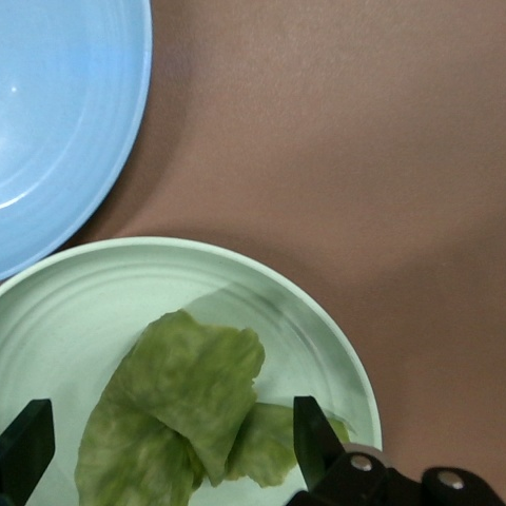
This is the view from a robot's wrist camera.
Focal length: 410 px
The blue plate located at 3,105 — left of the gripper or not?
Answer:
yep
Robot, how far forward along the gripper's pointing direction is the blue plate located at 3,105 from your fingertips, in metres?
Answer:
approx. 0.021 metres
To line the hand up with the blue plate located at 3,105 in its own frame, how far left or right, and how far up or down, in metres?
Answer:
left by 0.072 metres; up by 0.121 metres
